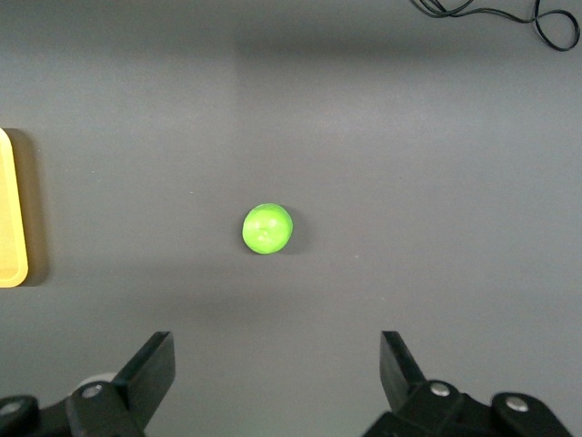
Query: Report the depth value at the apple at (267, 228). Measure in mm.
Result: 514
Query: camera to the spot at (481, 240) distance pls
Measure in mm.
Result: 579
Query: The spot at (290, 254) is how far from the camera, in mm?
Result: 590
